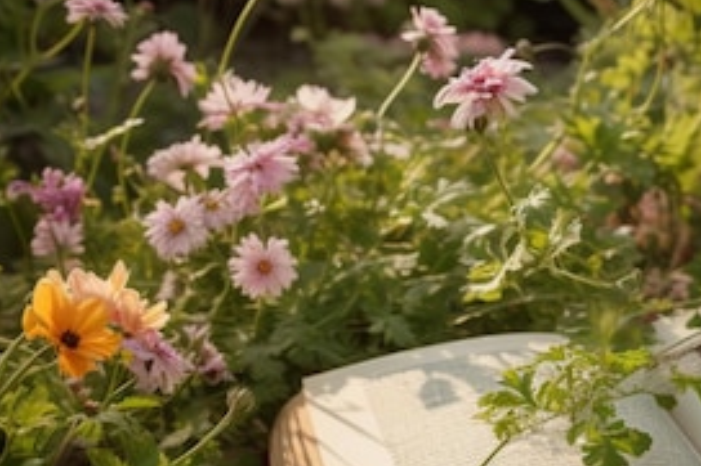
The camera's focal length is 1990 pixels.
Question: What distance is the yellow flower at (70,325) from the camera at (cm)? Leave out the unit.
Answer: 61.7

